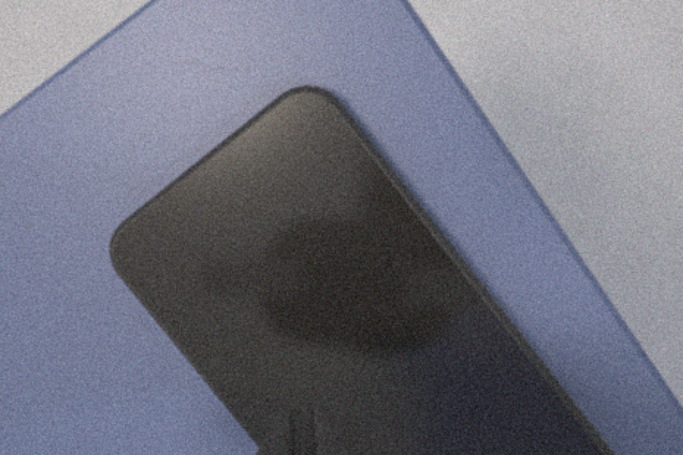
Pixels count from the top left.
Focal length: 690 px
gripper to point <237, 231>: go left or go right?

left

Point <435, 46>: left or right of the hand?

right

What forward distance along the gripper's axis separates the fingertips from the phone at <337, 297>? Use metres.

0.052

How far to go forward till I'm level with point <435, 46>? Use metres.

0.078

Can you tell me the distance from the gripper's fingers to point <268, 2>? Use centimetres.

10.8

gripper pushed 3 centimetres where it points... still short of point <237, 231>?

Yes

